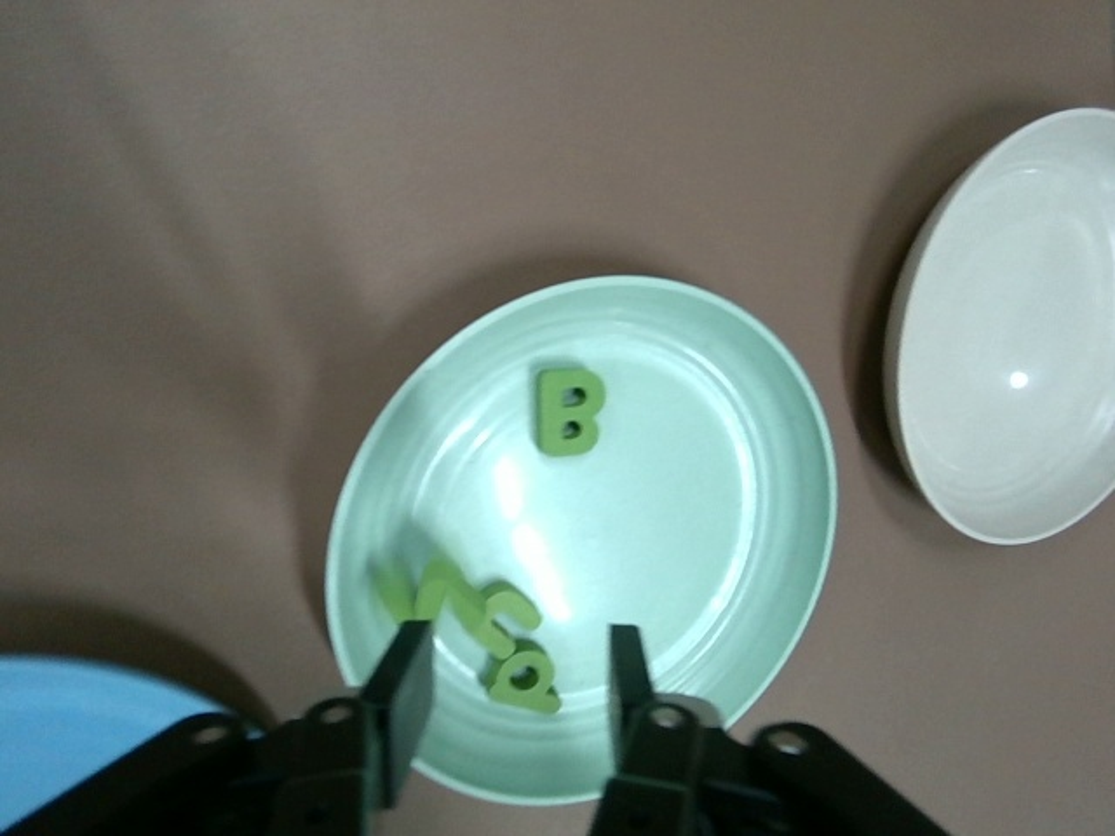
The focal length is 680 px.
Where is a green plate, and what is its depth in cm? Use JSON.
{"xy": [767, 523], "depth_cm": 28.6}
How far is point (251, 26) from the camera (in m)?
0.192
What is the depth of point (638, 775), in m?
0.095
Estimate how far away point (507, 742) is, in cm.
25.8
